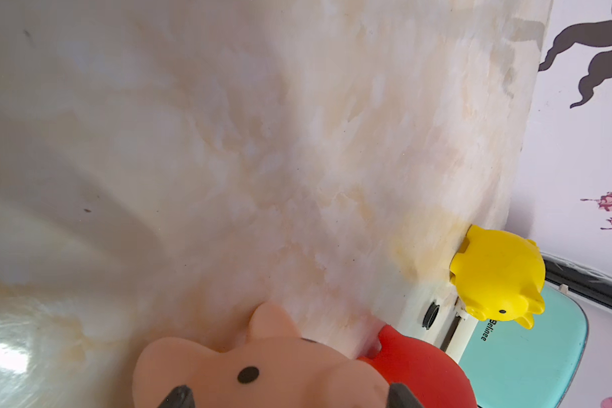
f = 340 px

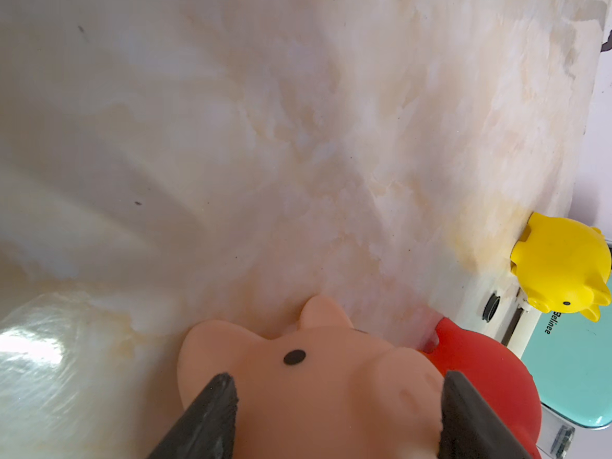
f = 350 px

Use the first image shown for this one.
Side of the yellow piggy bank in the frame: right.
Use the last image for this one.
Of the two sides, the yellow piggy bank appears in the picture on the right.
